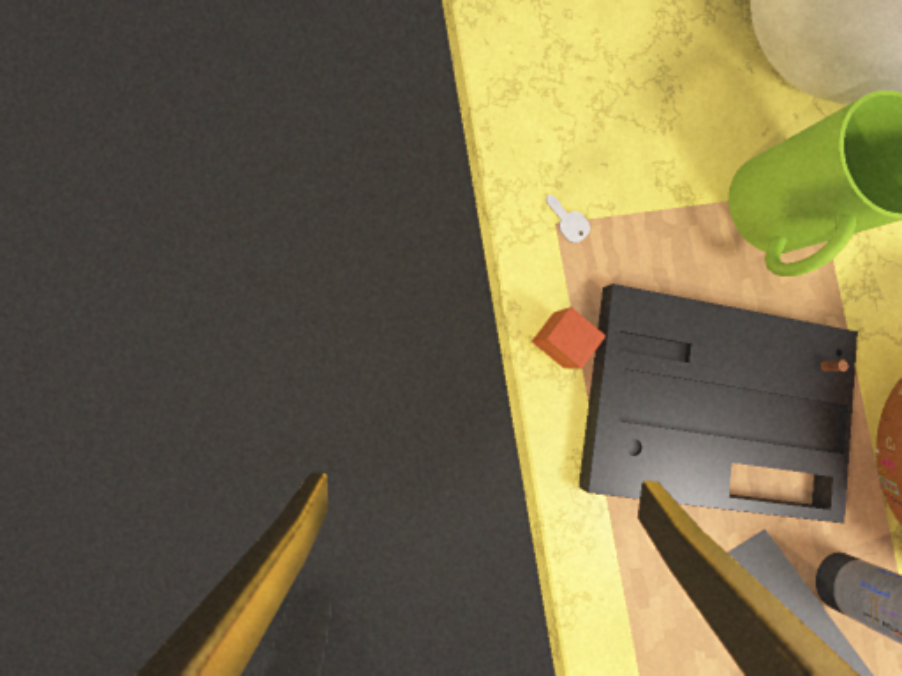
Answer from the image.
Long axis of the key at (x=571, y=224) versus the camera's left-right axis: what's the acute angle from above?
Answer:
About 48 deg.
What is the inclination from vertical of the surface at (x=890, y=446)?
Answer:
About 26 deg.
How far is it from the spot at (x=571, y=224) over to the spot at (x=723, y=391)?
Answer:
About 17 centimeters.
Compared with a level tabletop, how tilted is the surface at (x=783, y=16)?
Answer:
About 63 deg.
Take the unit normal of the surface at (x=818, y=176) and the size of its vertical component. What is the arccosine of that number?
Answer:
About 90 deg.
